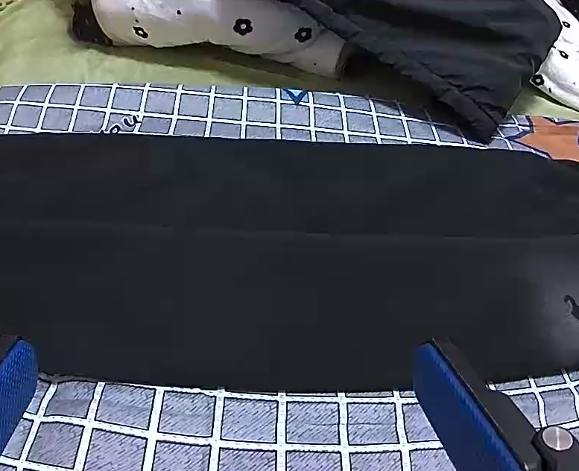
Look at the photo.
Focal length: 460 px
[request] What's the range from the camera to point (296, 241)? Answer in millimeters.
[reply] Maybe 379mm.
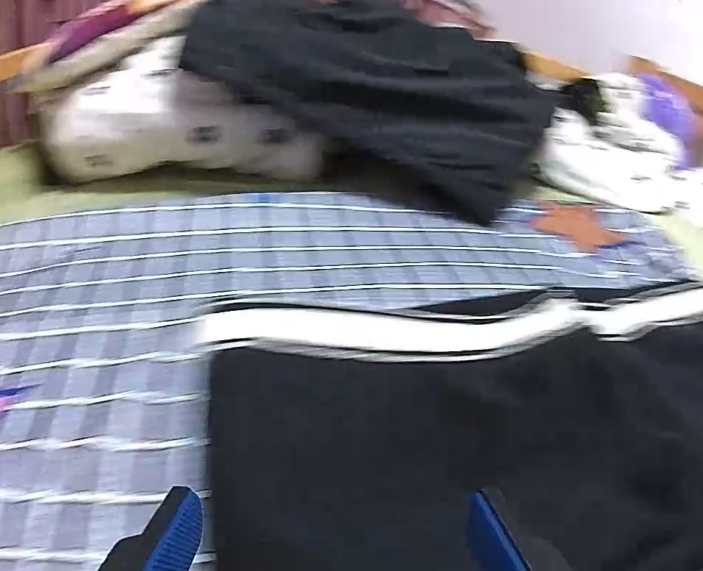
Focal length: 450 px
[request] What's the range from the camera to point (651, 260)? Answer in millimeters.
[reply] Maybe 549mm.
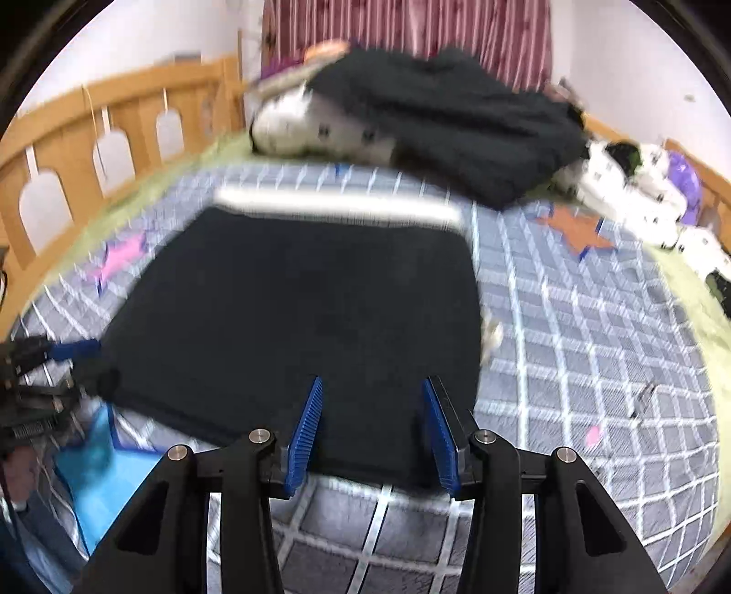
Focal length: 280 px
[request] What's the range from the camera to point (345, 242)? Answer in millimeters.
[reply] Maybe 229mm.
